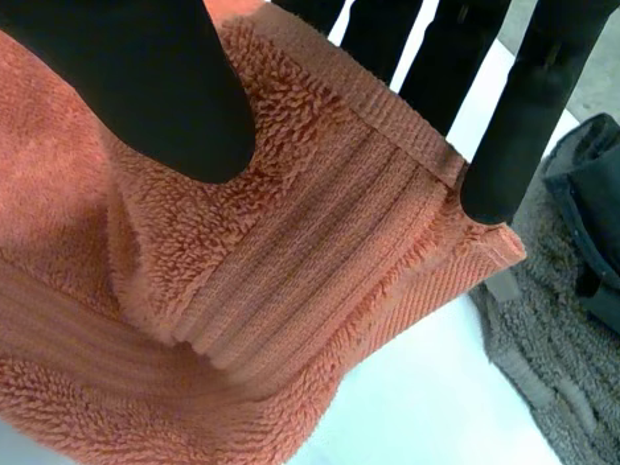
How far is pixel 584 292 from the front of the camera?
0.238 meters

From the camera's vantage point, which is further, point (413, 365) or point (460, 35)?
point (413, 365)

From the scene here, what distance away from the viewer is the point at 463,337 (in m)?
0.280

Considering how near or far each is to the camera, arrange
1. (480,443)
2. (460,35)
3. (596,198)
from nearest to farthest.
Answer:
1. (460,35)
2. (596,198)
3. (480,443)

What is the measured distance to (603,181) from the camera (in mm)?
210

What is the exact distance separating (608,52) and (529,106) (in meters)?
0.556

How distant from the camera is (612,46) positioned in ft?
1.806

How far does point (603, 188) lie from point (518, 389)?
12.8 centimetres

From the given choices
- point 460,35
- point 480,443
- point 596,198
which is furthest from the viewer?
point 480,443

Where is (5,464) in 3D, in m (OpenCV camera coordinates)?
(-0.089, 0.068, 0.156)

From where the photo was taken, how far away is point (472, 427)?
25.6 cm

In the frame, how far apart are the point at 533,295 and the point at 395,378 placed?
0.285 feet

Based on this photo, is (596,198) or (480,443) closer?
(596,198)

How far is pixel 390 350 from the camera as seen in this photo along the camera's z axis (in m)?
0.249

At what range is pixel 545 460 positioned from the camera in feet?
0.894

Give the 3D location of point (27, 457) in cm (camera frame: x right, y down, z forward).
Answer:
(-8.4, 6.7, 15.9)

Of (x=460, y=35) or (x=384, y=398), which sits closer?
(x=460, y=35)

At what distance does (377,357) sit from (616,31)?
50.4cm

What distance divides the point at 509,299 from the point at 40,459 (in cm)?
22.3

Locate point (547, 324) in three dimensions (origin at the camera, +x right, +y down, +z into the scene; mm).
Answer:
(123, 48, 267)

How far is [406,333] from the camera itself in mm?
259

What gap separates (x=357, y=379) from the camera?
23.3 centimetres

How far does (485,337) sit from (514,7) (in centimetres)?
44.8
